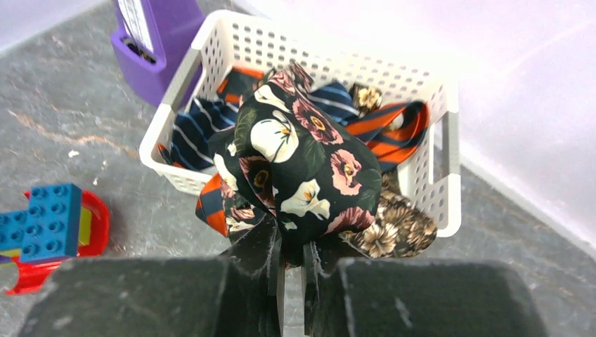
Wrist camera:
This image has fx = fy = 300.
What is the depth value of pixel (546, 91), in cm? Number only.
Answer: 30.7
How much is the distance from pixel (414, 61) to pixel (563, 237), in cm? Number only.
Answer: 28.7
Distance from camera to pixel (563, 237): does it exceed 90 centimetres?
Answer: No.
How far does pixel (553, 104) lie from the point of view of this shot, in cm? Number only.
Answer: 31.0
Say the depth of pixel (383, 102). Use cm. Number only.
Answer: 40.3
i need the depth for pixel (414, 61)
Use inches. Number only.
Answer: 13.9
